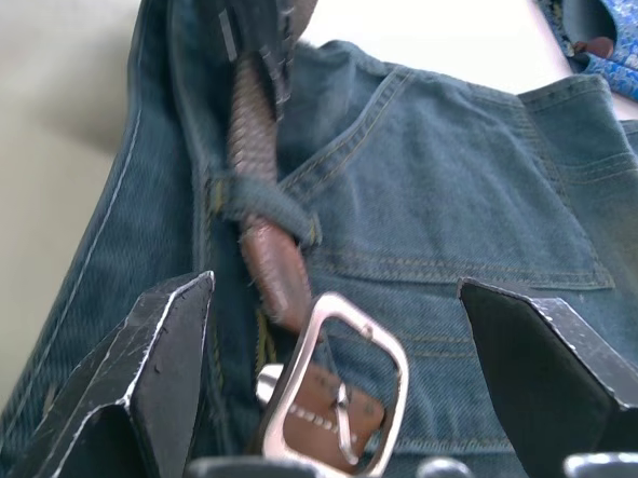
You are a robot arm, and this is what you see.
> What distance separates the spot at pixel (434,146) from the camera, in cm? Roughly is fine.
24 centimetres.
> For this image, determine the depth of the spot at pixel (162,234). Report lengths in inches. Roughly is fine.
5 inches.
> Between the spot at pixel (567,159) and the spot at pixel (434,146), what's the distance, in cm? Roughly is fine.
12 centimetres.
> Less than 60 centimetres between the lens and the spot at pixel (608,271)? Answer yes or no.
Yes.
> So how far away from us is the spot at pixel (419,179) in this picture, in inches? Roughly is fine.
9 inches.
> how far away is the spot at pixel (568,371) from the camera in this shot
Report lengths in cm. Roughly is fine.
7 centimetres.
